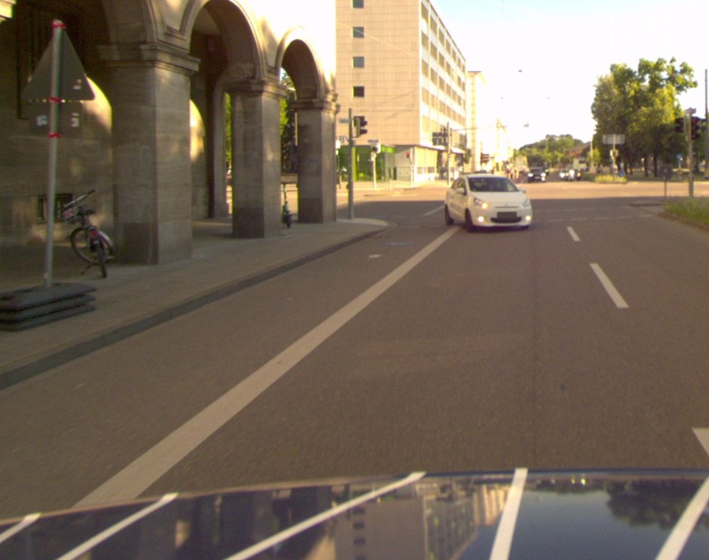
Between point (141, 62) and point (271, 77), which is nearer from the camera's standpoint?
point (141, 62)

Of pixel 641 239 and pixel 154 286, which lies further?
pixel 641 239

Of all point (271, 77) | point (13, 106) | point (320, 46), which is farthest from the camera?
point (320, 46)

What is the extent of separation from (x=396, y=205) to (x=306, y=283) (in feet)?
55.9

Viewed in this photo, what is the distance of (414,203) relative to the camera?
2732cm

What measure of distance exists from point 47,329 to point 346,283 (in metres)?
3.76

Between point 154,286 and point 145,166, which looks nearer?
point 154,286

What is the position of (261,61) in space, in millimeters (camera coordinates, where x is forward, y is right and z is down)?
(12912, -1885, -4645)

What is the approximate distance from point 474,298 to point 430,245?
5.76 metres

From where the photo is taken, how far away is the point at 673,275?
780cm

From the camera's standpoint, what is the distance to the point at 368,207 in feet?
86.3

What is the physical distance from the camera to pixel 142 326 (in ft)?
24.0

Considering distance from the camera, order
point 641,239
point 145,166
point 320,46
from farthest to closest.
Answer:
point 320,46 → point 641,239 → point 145,166

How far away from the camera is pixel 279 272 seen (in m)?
10.3

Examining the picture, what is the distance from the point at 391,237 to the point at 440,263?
4.78 metres

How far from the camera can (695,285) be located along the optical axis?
7.03 metres

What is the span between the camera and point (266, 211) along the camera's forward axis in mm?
13680

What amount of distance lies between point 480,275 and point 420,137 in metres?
57.1

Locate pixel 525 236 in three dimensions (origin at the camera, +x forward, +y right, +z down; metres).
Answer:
(13.68, 4.13, -0.97)

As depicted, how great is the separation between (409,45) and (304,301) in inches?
2369

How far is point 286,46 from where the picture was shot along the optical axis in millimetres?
13972

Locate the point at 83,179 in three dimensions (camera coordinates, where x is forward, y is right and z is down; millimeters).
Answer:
(13909, -5268, -2187)

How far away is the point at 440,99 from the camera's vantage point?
7611 cm
